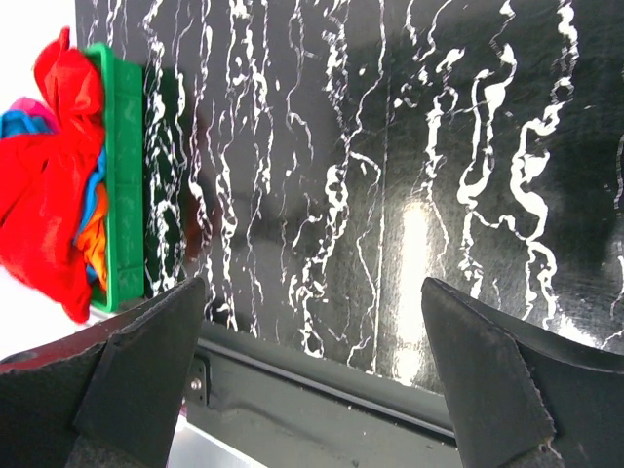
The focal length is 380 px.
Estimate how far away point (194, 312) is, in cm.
14.0
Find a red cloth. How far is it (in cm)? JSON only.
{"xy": [46, 171], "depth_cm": 48.4}
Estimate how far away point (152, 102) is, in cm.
54.2
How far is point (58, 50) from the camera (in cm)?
52.6
